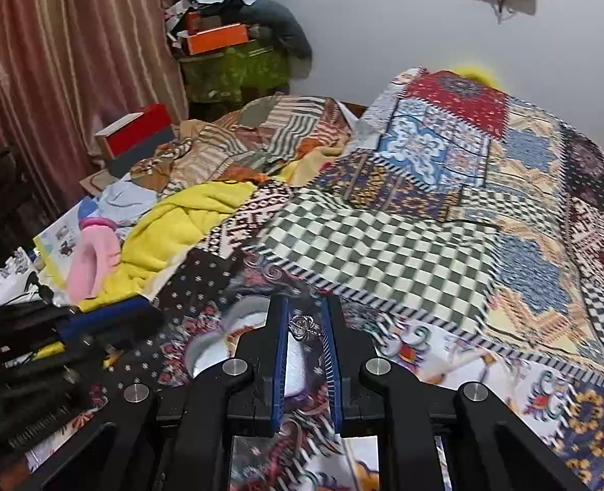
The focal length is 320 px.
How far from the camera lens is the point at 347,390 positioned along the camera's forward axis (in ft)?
0.25

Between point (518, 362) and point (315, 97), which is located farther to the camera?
point (315, 97)

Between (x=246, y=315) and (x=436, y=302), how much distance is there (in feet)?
0.55

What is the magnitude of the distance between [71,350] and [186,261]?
0.26 m

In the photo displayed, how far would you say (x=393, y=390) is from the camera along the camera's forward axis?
0.07m

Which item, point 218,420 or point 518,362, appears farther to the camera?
point 518,362

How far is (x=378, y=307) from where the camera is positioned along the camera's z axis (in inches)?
11.13

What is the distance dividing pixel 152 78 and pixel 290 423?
178.6 centimetres

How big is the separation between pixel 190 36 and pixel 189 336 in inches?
55.58

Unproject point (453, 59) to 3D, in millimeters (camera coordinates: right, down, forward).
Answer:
(679, -813, 1111)

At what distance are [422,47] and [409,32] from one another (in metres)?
0.10

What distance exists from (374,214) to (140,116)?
99.5cm

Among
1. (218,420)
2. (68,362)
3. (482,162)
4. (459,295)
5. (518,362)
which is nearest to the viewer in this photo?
(218,420)

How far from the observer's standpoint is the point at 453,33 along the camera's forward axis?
1.03 meters

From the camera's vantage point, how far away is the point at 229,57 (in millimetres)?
1267

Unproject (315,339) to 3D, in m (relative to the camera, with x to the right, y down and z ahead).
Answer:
(0.012, 0.085, 0.278)

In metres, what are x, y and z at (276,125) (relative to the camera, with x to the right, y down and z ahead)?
(-0.085, -0.402, 1.009)

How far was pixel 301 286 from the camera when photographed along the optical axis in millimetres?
318

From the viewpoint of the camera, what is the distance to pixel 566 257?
34.7cm

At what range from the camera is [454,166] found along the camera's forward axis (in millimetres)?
533

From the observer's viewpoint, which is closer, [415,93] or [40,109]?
[415,93]

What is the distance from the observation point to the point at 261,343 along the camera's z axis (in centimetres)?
9.2

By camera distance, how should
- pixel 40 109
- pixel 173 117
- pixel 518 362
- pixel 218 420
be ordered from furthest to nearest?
pixel 173 117, pixel 40 109, pixel 518 362, pixel 218 420
